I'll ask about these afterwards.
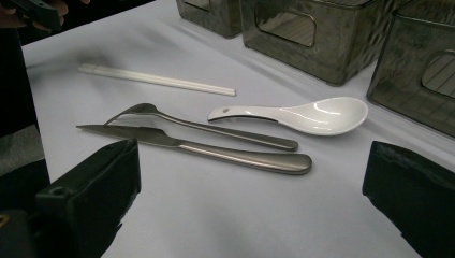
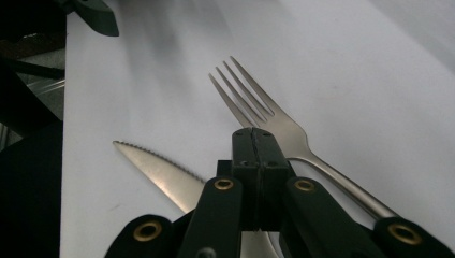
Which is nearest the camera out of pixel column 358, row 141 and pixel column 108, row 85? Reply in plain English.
Pixel column 358, row 141, I think.
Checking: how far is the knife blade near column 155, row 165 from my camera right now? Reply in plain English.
I'd estimate 0.133 m.
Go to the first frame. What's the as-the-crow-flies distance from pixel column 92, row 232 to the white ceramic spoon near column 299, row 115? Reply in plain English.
approx 0.174 m
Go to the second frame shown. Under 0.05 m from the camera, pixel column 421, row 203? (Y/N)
N.
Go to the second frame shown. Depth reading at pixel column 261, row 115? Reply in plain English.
About 0.135 m from the camera.
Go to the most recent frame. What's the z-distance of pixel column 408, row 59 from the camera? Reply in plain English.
The camera is 0.138 m from pixel column 408, row 59.
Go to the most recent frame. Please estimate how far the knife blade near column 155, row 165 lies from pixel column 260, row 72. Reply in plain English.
Estimated: 0.088 m.
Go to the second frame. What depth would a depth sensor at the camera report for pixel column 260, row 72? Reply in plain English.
Roughly 0.152 m.
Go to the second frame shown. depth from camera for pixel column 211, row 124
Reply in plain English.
Roughly 0.141 m from the viewpoint.
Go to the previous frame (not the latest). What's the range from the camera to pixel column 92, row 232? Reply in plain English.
Roughly 0.060 m.
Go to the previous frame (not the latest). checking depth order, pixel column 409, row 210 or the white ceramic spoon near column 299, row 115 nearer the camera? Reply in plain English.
That would be pixel column 409, row 210.
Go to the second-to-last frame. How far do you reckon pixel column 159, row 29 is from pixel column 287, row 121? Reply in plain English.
Looks like 0.321 m.
